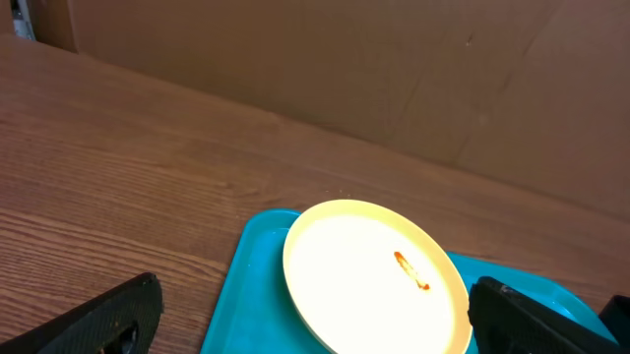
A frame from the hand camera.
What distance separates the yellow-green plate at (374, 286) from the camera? The depth is 309 mm.
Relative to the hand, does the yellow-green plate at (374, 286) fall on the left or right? From what I can see, right.
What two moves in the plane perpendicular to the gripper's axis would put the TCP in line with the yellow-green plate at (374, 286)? Move 57 mm right and 159 mm down.
